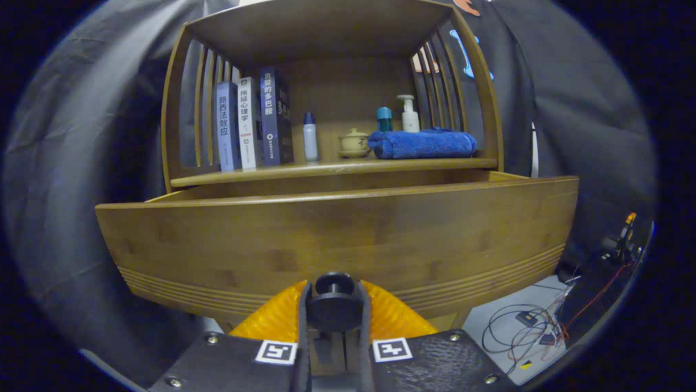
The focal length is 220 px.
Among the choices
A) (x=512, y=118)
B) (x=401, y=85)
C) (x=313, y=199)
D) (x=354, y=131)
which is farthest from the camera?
(x=512, y=118)

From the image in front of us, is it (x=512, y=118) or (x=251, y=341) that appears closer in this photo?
(x=251, y=341)

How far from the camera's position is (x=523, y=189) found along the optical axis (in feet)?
0.452

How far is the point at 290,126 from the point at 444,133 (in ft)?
1.390

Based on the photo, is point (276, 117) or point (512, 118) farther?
point (512, 118)

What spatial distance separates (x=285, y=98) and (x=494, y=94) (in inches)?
19.94

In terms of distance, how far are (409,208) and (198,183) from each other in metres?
0.311

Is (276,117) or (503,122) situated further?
(503,122)

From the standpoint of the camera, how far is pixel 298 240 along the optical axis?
5.35 inches

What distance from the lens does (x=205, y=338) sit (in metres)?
0.055

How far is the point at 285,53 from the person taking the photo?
19.50 inches

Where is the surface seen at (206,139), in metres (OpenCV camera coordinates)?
(-0.314, -0.148, 0.414)

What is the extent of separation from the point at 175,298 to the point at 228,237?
11.6 cm

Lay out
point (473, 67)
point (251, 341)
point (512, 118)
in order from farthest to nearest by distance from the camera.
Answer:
point (512, 118) → point (473, 67) → point (251, 341)

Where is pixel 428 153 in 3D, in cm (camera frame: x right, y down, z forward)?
(13.3, -7.9, 34.5)

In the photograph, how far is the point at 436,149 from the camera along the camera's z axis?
1.124ft

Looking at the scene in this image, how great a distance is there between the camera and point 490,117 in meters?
0.294

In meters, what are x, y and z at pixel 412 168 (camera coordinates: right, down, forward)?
(0.091, -0.044, 0.303)

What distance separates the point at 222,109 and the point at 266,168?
25.8cm

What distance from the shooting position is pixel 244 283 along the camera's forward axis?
0.466ft

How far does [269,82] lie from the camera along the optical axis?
430mm

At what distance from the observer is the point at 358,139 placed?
516 millimetres

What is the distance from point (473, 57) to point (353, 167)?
0.325 meters
